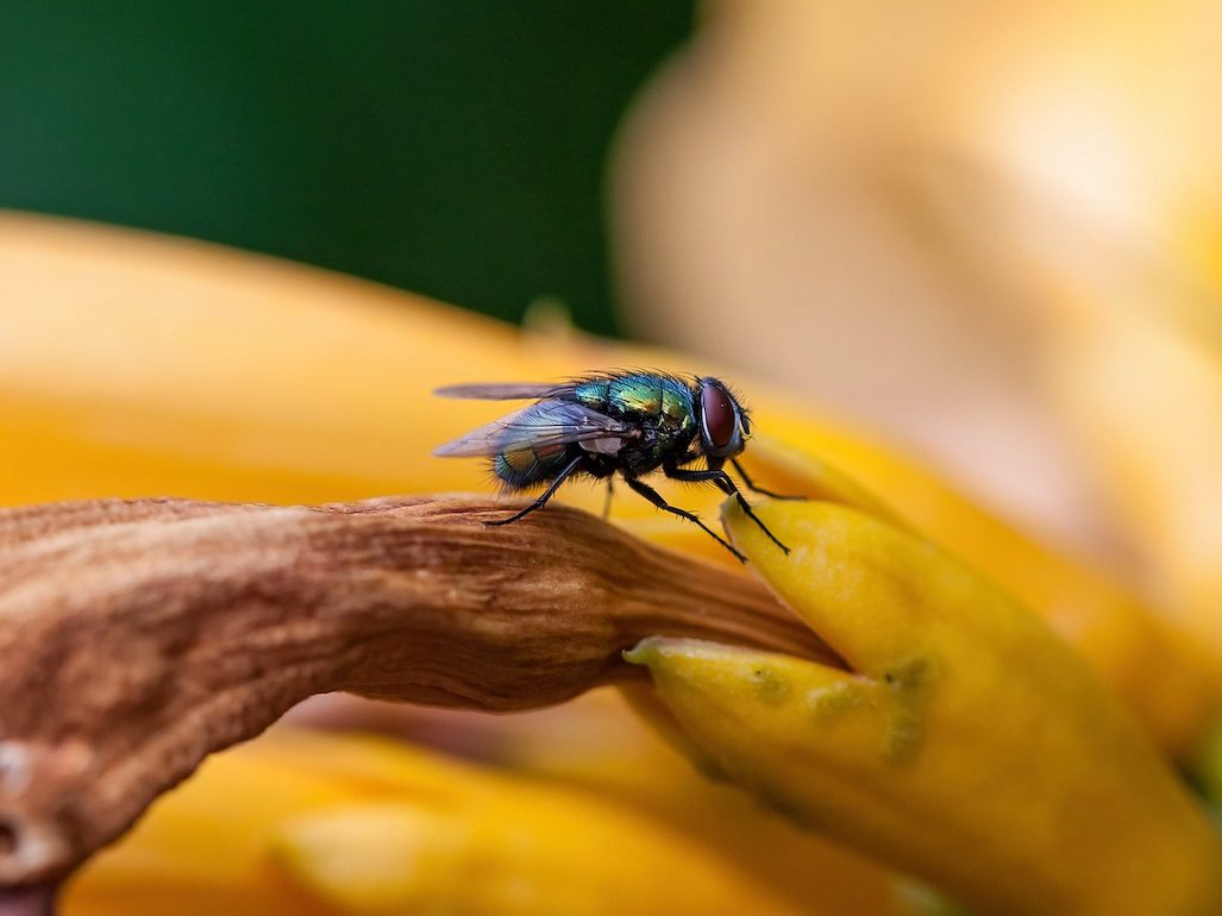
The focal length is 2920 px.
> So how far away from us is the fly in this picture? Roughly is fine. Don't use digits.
Nine centimetres.
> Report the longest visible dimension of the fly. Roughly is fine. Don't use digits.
One centimetre.
